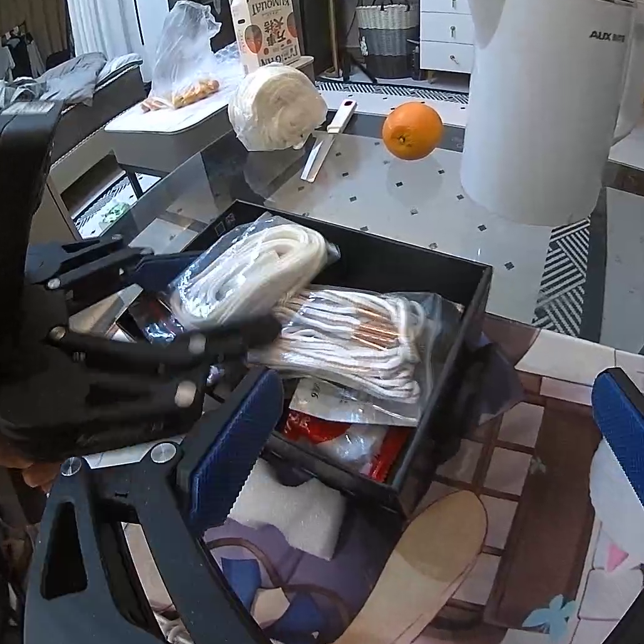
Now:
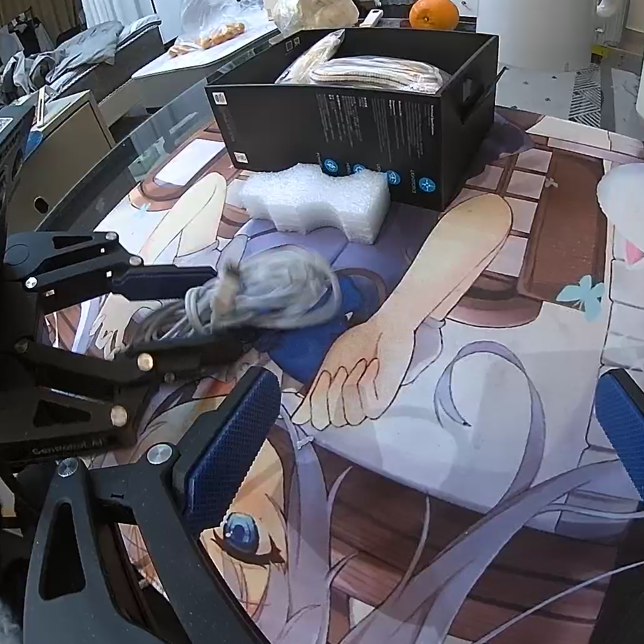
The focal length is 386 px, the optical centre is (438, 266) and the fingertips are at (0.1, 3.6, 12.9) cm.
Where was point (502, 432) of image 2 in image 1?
out of view
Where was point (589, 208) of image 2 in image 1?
[577, 502]
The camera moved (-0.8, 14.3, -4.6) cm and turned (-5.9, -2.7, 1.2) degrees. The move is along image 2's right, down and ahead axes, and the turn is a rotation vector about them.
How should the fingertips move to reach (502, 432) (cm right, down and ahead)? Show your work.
Match in image 1: out of view, so can't triangulate
Depth by eye ≈ 14.1 cm
Right of the camera ≈ 2.5 cm
Down from the camera ≈ 6.6 cm
Offset = (right, down, depth) − fingertips = (2.5, 6.6, 14.1) − (0.1, 3.6, 12.9) = (2.4, 3.0, 1.2) cm
Would the fingertips close on that exact spot? no
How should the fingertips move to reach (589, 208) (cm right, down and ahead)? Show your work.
Match in image 1: (577, 502)
Lens distortion: too large to triangulate
Depth by eye ≈ 22.3 cm
Right of the camera ≈ 9.3 cm
Down from the camera ≈ -3.6 cm
Offset = (right, down, depth) − fingertips = (9.3, -3.6, 22.3) − (0.1, 3.6, 12.9) = (9.2, -7.2, 9.4) cm
Would the fingertips close on that exact spot? no
